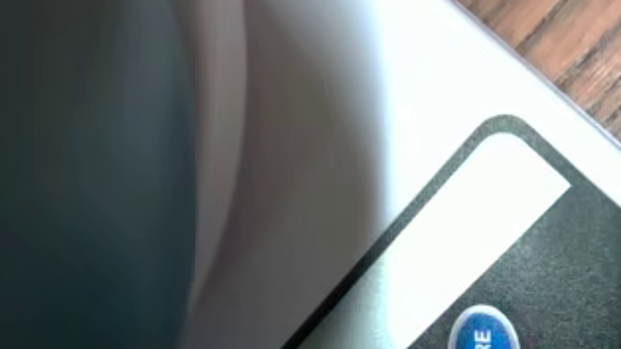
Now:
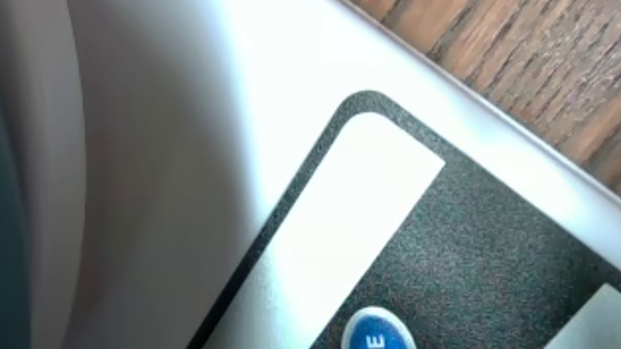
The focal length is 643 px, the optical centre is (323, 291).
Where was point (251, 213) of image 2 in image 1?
[382, 211]
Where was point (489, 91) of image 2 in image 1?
[607, 126]
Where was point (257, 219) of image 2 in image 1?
[387, 216]
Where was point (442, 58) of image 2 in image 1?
[567, 90]
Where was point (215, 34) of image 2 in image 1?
[371, 49]
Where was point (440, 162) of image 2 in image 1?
[566, 184]
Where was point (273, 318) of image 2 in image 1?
[382, 308]
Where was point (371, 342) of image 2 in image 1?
[478, 336]
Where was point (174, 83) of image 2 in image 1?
[326, 88]
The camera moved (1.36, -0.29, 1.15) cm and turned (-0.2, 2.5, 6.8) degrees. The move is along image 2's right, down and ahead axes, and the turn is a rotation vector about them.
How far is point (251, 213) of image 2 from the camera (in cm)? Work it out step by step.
Same point in image 1: (382, 211)
Lens distortion: small
Corrected for the turn = (382, 211) rotated by (0.2, -2.5, -6.8) degrees = (344, 204)
Shift in x = 344 - 251 = 93 px
Pixels from centre = 344 - 323 = 21 px
Depth = (focal length * move right - pixels from centre * move ahead) / shift = (643 * 1.36 - 21 * 1.15) / 93 = (874.48 - 24.15) / 93 = 850.33 / 93 = 9.1 cm
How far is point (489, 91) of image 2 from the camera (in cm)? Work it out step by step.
Same point in image 1: (607, 126)
Lens distortion: small
Corrected for the turn = (607, 126) rotated by (0.2, -2.5, -6.8) degrees = (553, 96)
Shift in x = 553 - 489 = 64 px
Pixels from centre = 553 - 323 = 230 px
Depth = (focal length * move right - pixels from centre * move ahead) / shift = (643 * 1.36 - 230 * 1.15) / 64 = (874.48 - 264.5) / 64 = 609.98 / 64 = 9.5 cm
